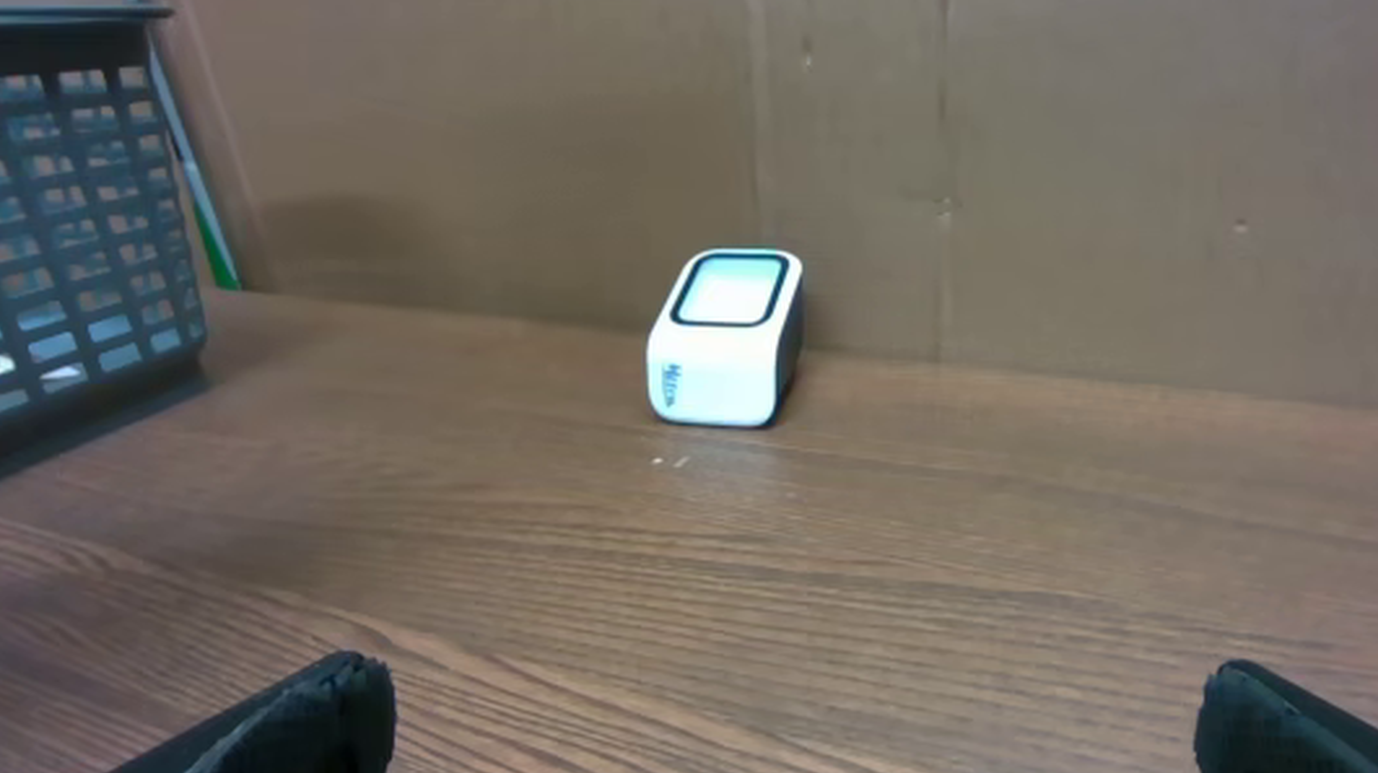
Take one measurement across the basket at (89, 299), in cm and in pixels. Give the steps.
Actual span ≈ 26.3 cm
Edge pixels: (90, 9), (90, 403)
Span in the image = 403 − 9 = 394 px
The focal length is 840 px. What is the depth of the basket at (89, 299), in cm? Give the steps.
Distance from the camera = focal length × actual span / span in the image = 840 × 26.3 / 394 = 56.1 cm
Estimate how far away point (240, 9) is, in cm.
80.0
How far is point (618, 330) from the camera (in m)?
0.749
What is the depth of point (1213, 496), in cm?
46.4
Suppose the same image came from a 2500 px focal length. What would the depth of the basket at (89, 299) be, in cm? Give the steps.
Distance from the camera = focal length × actual span / span in the image = 2500 × 26.3 / 394 = 166.9 cm
